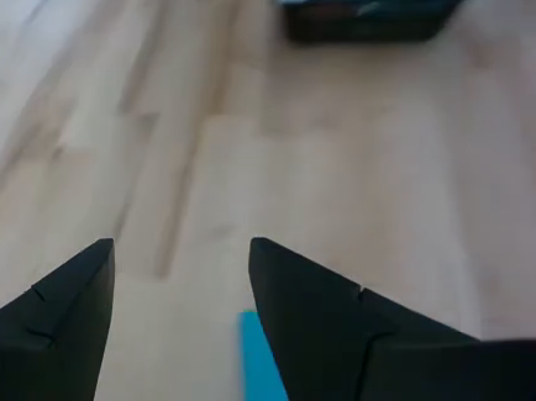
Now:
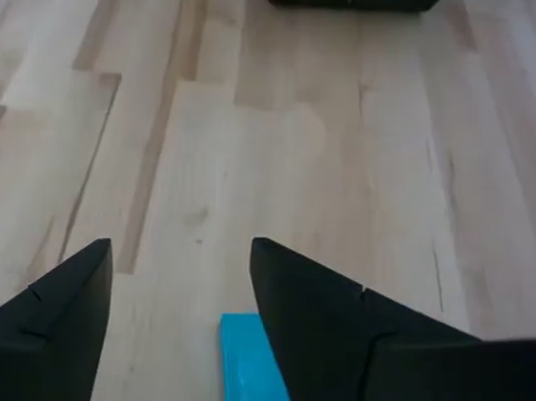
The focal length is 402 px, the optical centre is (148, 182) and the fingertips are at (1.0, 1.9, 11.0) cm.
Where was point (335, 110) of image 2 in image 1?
[348, 132]
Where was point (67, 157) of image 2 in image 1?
[112, 185]
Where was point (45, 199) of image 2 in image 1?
[94, 220]
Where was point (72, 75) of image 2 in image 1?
[116, 118]
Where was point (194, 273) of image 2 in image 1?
[218, 280]
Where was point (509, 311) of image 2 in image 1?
[517, 311]
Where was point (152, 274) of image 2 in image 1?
[181, 281]
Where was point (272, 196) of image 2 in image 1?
[289, 210]
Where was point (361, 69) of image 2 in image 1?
[373, 94]
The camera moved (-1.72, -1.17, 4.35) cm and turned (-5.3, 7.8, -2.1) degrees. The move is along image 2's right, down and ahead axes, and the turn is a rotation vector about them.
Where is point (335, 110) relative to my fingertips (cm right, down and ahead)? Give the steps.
Match in image 1: (348, 132)
Lens distortion: small
With the camera's turn undone = (348, 132) rotated by (5.3, -7.8, 2.1) degrees = (288, 104)
Disparity in x = 288 − 335 = -47 px
Pixels from centre = 288 − 148 = 140 px
Depth = (focal length × move right − pixels from centre × move ahead) ÷ disparity = (402 × (-1.72) − 140 × 4.35) ÷ (-47) = (-691.44 − 609) ÷ (-47) = -1300.44 ÷ (-47) = 27.7 cm
Right of the camera = (x − centre x) × depth ÷ focal length = (335 − 148) × 27.7 ÷ 402 = 12.9 cm
Down from the camera = (y − centre y) × depth ÷ focal length = (110 − 182) × 27.7 ÷ 402 = -5.0 cm
From the fingertips = (right, down, depth) − fingertips = (12.9, -5.0, 27.7) − (1.0, 1.9, 11.0) = (11.9, -6.9, 16.7) cm
Between the fingers? no
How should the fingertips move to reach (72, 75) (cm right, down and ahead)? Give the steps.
Match in image 1: (116, 118)
Lens distortion: small
With the camera's turn undone = (116, 118) rotated by (5.3, -7.8, 2.1) degrees = (62, 75)
Disparity in x = 62 − 72 = -10 px
Pixels from centre = 62 − 148 = -86 px
Depth = (focal length × move right − pixels from centre × move ahead) ÷ disparity = (402 × (-1.72) − (-86) × 4.35) ÷ (-10) = (-691.44 − (-374.1)) ÷ (-10) = -317.34 ÷ (-10) = 31.7 cm
Right of the camera = (x − centre x) × depth ÷ focal length = (72 − 148) × 31.7 ÷ 402 = -6.0 cm
Down from the camera = (y − centre y) × depth ÷ focal length = (75 − 182) × 31.7 ÷ 402 = -8.4 cm
From the fingertips = (right, down, depth) − fingertips = (-6.0, -8.4, 31.7) − (1.0, 1.9, 11.0) = (-7.0, -10.3, 20.7) cm
Between the fingers? no
